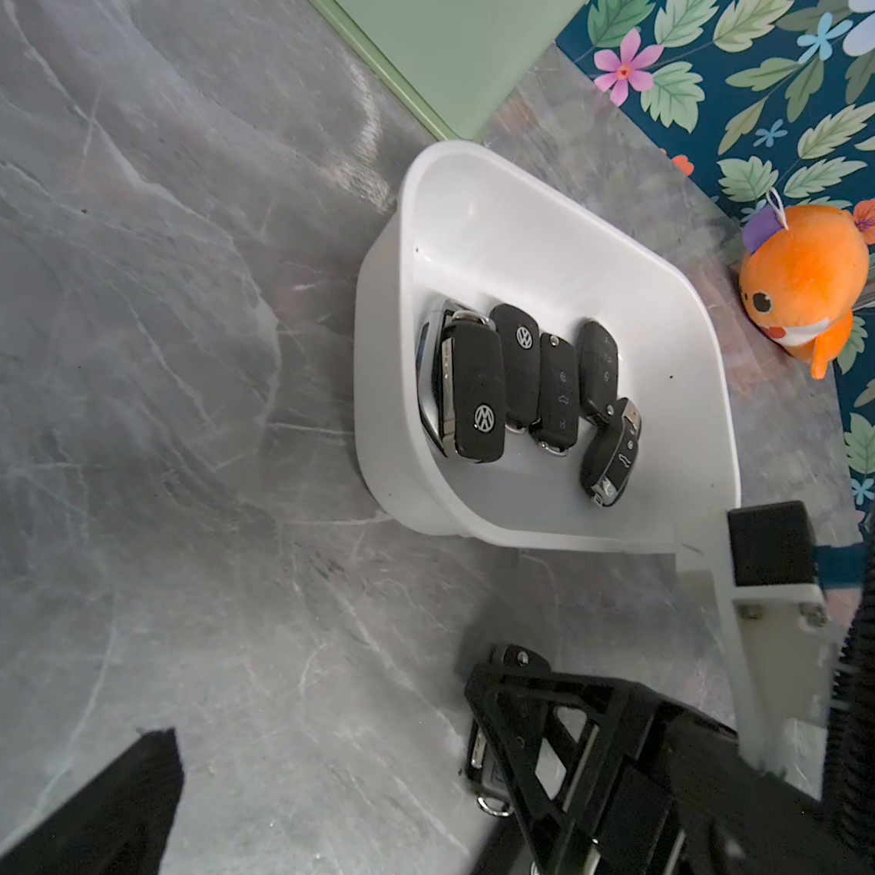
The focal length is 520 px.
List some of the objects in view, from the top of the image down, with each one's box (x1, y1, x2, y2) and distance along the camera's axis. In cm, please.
- light green box: [312, 0, 582, 140], 27.7 cm
- white plastic bin: [354, 141, 740, 553], 26.0 cm
- orange plush toy: [739, 191, 870, 379], 45.8 cm

